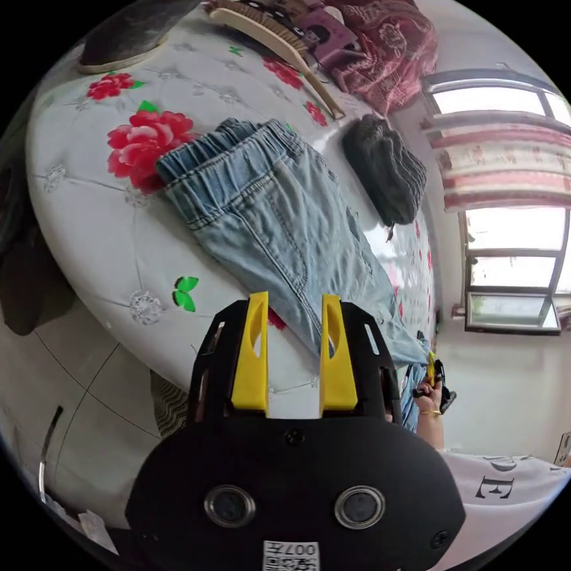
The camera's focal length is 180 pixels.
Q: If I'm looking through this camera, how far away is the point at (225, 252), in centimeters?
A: 20.3 cm.
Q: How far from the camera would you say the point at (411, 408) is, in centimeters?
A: 75.5 cm.
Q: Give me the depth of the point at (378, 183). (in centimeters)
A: 46.1 cm.
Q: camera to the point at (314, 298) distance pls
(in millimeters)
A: 275 mm.
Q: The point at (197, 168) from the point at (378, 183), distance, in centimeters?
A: 51.4 cm.
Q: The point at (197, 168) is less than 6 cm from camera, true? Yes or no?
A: No.
